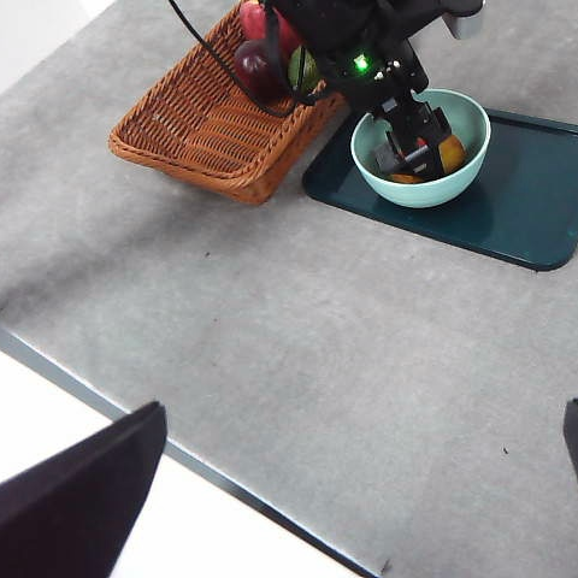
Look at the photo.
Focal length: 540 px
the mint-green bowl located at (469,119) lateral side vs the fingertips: right
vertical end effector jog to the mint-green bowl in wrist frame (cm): up: 3.7
